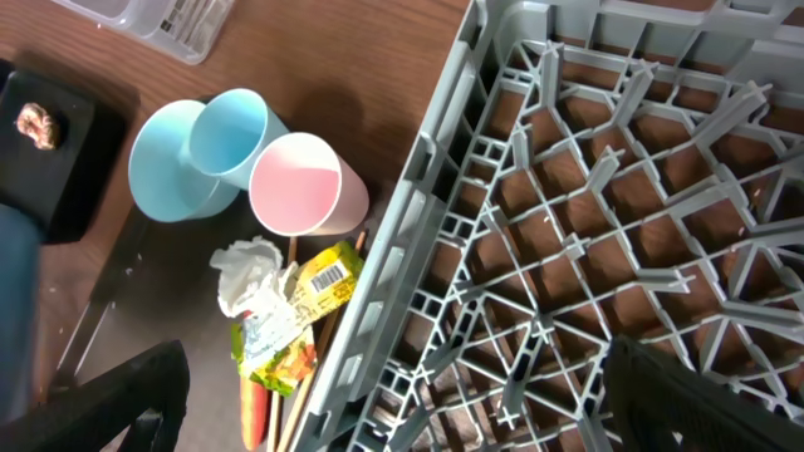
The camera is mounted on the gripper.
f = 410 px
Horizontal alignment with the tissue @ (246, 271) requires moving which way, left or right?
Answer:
The answer is left.
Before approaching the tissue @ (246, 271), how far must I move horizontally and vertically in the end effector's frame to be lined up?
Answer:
It's 0.134 m left and 0.115 m down.
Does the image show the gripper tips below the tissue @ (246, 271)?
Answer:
Yes.
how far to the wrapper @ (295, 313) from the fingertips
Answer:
The gap is 0.240 m.
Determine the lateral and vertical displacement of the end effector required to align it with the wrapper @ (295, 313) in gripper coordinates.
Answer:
Move 0.081 m left and 0.125 m down.
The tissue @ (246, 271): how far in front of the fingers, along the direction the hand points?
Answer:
About 0.234 m along the axis.
